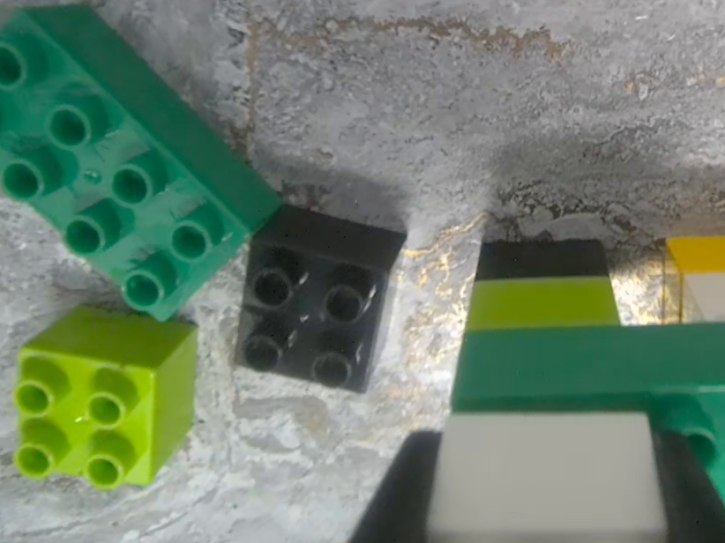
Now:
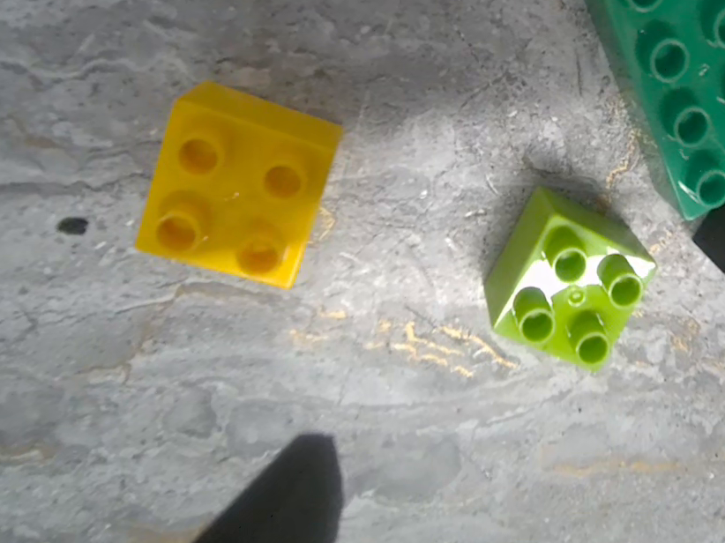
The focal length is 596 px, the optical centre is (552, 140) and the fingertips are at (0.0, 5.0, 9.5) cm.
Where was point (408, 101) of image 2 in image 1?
out of view
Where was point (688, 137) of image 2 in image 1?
[88, 248]
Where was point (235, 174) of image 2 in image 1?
out of view
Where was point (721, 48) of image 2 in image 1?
[74, 148]
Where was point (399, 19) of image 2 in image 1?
out of view
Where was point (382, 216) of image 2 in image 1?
out of view
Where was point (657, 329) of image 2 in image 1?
[278, 414]
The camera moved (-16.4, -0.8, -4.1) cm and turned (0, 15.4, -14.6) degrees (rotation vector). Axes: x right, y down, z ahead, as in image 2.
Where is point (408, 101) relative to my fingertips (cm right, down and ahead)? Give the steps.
Match in image 1: out of view, so can't triangulate
Depth ≈ 14.6 cm
Right of the camera = (x − centre x) × depth ÷ focal length = (408 − 552) × 14.6 ÷ 596 = -3.5 cm
Down from the camera = (y − centre y) × depth ÷ focal length = (101 − 140) × 14.6 ÷ 596 = -1.0 cm
From the fingertips = (right, down, depth) − fingertips = (-3.5, -1.0, 14.6) − (0.0, 5.0, 9.5) = (-3.5, -6.0, 5.1) cm
Between the fingers? no
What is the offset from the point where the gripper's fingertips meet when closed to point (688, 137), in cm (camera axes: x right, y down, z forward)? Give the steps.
Match in image 1: (88, 248)
Lens distortion: small
Corrected for the turn = (88, 248) rotated by (0, -15.4, 14.6) degrees = (-265, 99)
Disparity in x = -265 − 688 = -953 px
Pixels from centre = -265 − 552 = -817 px
Depth = (focal length × move right − pixels from centre × move ahead) ÷ disparity = (596 × (-16.4) − (-817) × (-4.1)) ÷ (-953) = (-9774.4 − 3349.7) ÷ (-953) = -13124.1 ÷ (-953) = 13.8 cm
Right of the camera = (x − centre x) × depth ÷ focal length = (688 − 552) × 13.8 ÷ 596 = 3.1 cm
Down from the camera = (y − centre y) × depth ÷ focal length = (137 − 140) × 13.8 ÷ 596 = -0.1 cm
From the fingertips = (right, down, depth) − fingertips = (3.1, -0.1, 13.8) − (0.0, 5.0, 9.5) = (3.1, -5.1, 4.3) cm
Between the fingers? no
